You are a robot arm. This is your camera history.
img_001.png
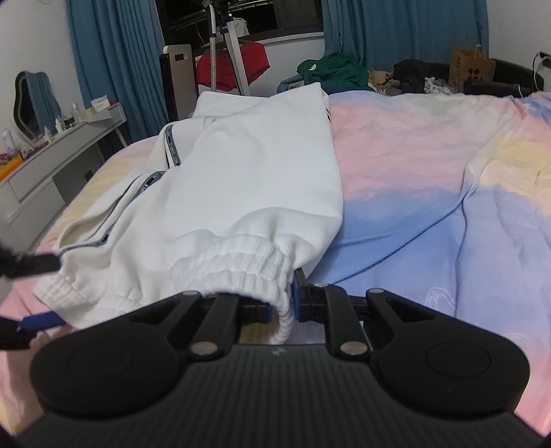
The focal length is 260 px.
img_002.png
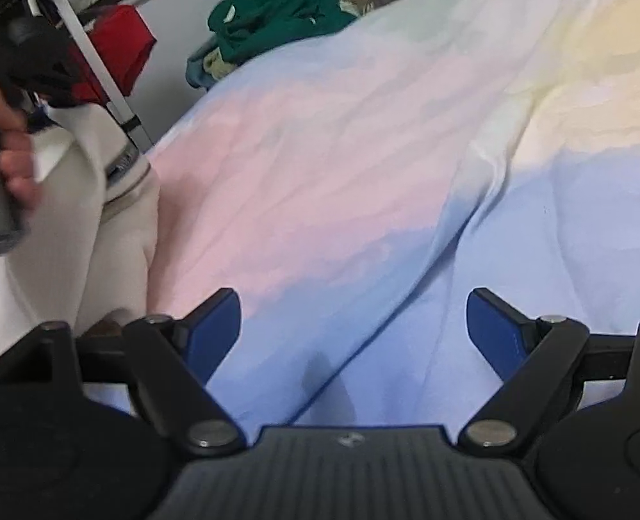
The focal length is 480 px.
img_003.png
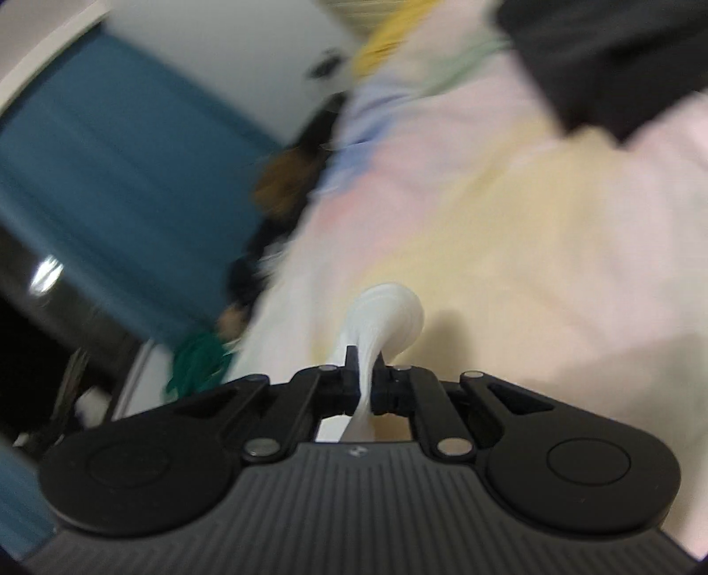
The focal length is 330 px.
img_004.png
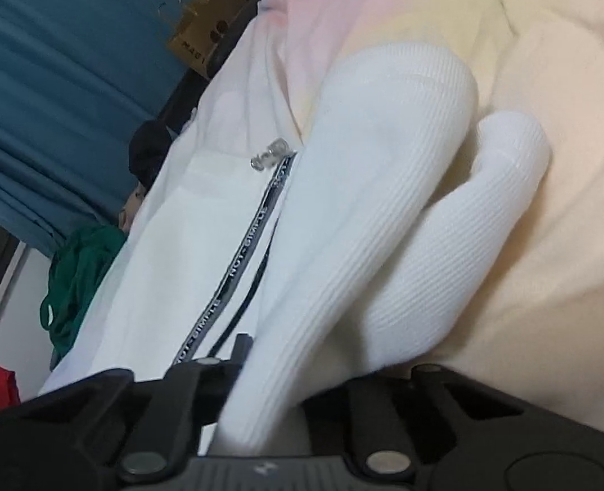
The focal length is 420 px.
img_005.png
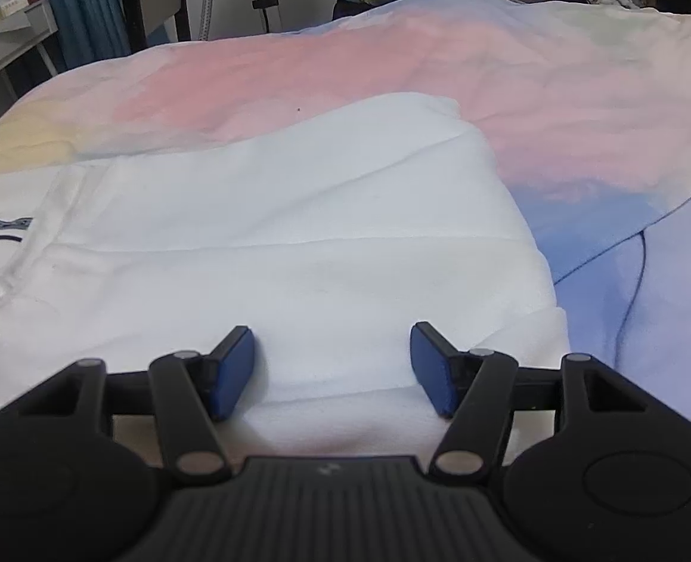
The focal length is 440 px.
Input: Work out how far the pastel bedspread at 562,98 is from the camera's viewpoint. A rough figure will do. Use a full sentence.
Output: From the look of it, the pastel bedspread at 562,98 is 364 millimetres from the camera.
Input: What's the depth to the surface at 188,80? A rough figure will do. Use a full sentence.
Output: From the look of it, the surface at 188,80 is 469 millimetres from the camera.
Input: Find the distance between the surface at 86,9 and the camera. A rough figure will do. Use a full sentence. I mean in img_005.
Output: Along the camera's viewing axis, the surface at 86,9 is 1393 millimetres out.
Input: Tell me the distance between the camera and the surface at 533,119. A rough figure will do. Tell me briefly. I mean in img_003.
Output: The camera depth at the surface at 533,119 is 268 millimetres.
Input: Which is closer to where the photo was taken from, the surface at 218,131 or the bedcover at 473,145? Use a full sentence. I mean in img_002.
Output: Between the surface at 218,131 and the bedcover at 473,145, the one more in the foreground is the bedcover at 473,145.
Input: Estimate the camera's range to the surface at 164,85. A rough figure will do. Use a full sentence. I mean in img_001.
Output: The estimated depth of the surface at 164,85 from the camera is 899 millimetres.
